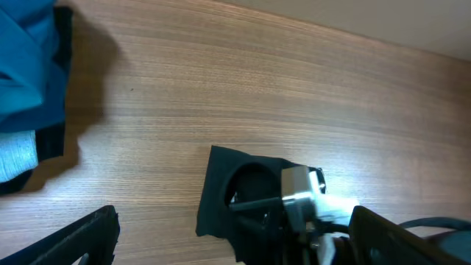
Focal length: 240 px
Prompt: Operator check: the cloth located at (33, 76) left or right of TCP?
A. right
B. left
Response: B

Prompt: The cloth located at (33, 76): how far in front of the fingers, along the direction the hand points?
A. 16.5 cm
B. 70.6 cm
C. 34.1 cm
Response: A

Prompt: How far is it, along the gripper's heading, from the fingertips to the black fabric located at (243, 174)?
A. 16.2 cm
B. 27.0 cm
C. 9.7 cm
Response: B

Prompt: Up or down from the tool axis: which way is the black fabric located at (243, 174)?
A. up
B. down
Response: B

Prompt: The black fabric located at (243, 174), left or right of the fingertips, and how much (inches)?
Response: Right: 0.5 in

